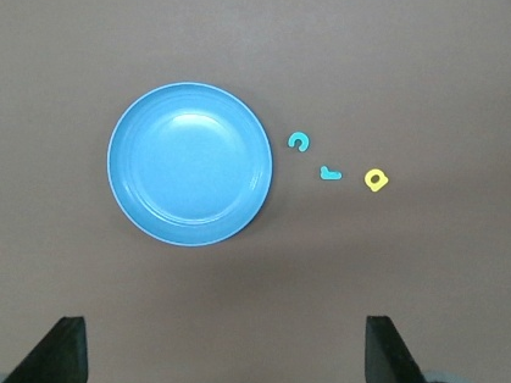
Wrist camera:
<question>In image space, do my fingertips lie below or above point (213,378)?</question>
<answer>In the picture, the fingertips are above point (213,378).</answer>
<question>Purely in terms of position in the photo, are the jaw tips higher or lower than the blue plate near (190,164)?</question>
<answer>The jaw tips are lower in the photo.</answer>
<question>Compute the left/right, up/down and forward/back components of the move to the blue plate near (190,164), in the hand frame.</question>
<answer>I'd say 0.073 m to the left, 0.005 m up and 0.423 m forward.</answer>
